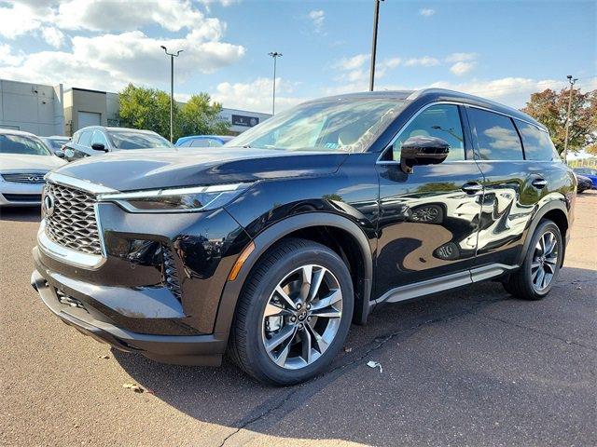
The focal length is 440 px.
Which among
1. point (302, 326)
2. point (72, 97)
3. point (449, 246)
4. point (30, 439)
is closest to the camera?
point (30, 439)

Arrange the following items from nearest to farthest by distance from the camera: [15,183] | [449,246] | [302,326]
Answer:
[302,326]
[449,246]
[15,183]

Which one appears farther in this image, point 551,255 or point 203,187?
point 551,255

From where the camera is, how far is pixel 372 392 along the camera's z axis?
102 inches

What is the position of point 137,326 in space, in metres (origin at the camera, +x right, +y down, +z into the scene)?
(-0.79, 0.50, 2.17)

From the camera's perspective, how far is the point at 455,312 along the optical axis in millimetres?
4059

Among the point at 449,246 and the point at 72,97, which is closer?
the point at 449,246

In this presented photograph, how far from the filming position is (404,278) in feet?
10.2

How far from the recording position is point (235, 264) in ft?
7.33

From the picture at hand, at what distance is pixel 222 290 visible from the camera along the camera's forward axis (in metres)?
2.23

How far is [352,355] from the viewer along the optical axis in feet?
10.0

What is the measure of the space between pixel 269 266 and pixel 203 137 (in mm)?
11296

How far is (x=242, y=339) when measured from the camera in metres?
2.35

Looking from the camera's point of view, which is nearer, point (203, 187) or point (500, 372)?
point (203, 187)

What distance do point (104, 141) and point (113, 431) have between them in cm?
840

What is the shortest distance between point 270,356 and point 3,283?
10.0 ft

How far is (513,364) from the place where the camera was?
3.04 metres

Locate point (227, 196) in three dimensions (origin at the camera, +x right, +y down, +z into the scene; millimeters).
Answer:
(-358, -138, 2230)

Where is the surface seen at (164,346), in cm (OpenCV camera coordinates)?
(-66, 61, 220)

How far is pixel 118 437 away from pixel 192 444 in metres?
0.35

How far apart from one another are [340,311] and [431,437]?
84 centimetres

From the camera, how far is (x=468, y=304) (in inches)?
169

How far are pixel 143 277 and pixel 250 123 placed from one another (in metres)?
59.4
